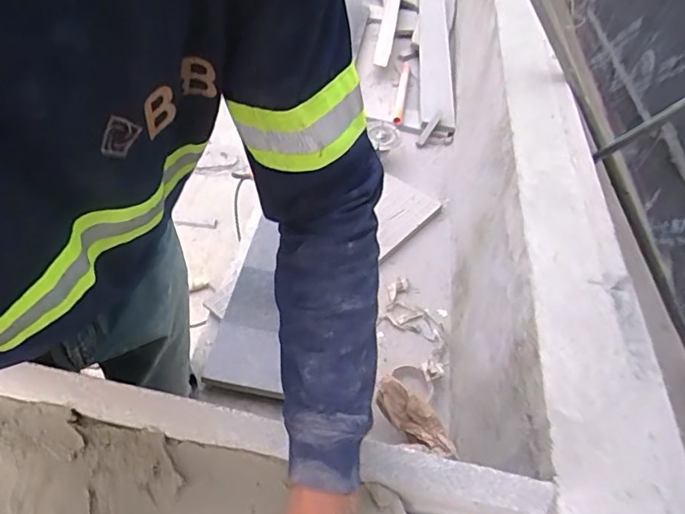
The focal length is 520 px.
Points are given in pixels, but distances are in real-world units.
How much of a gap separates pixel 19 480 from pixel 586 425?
1.705 ft

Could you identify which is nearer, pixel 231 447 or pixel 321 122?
pixel 321 122

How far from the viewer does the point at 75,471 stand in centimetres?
42.1

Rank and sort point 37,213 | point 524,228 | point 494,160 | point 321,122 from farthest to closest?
point 494,160, point 524,228, point 321,122, point 37,213

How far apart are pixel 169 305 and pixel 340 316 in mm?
342

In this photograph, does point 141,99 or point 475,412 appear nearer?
point 141,99

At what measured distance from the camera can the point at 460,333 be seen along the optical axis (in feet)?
3.138

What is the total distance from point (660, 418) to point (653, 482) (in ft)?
0.270

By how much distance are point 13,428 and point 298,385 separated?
0.907ft

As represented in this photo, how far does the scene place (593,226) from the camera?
2.468 ft

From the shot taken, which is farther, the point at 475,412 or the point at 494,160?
the point at 494,160

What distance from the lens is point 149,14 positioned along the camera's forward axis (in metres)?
0.243

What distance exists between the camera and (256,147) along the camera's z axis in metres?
0.360

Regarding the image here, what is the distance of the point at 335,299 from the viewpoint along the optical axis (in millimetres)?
371

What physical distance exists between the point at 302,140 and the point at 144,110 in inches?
4.05

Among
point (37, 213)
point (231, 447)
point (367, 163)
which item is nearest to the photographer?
point (37, 213)

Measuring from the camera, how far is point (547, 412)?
547 mm

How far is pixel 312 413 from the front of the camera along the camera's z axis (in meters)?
0.351

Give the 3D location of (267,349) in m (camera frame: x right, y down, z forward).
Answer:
(-0.130, 0.157, 0.880)

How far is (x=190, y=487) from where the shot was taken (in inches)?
16.79

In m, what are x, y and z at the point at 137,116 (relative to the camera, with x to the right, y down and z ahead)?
(-0.112, -0.077, 0.275)

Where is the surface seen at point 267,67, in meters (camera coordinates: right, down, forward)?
(-0.046, -0.112, 0.305)
